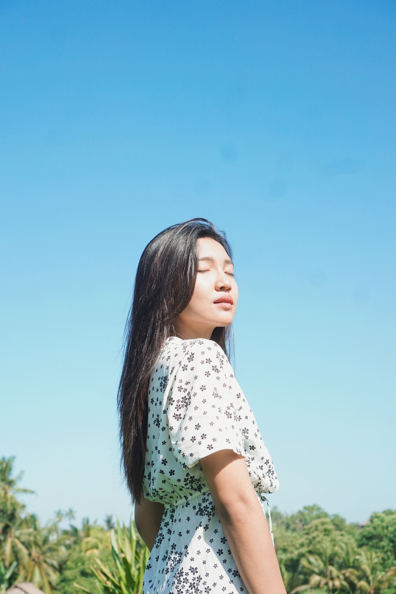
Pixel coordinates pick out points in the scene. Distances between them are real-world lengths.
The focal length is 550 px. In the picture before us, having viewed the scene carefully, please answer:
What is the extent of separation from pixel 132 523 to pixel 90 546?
26325mm

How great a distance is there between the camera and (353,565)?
33.9m

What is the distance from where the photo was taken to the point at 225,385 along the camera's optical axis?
1412 mm

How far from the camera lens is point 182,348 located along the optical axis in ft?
4.94

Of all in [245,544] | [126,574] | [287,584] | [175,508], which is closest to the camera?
[245,544]

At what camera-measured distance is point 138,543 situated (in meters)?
8.51

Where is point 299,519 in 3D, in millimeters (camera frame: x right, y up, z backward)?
(9005, -19635, -48375)

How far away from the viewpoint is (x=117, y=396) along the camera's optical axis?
1.86 metres

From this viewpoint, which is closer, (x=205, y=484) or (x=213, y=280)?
(x=205, y=484)

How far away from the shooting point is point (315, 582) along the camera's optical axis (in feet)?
109

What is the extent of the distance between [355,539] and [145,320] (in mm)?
42836

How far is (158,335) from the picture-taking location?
1688 millimetres

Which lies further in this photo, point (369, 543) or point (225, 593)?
point (369, 543)

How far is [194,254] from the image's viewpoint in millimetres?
1754

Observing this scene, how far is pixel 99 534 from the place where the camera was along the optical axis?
135 ft

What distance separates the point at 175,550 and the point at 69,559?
3907 centimetres

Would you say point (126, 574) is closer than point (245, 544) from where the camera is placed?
No

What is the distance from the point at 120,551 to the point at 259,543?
250 inches

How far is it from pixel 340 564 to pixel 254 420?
38256 millimetres

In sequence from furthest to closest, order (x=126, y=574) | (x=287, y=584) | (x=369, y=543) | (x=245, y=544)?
(x=369, y=543) → (x=287, y=584) → (x=126, y=574) → (x=245, y=544)

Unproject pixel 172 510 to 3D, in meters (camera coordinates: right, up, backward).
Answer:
(-0.07, -0.60, -1.54)

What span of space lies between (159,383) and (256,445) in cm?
33

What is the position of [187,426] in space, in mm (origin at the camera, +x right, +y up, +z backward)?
(-25, -319, -1351)
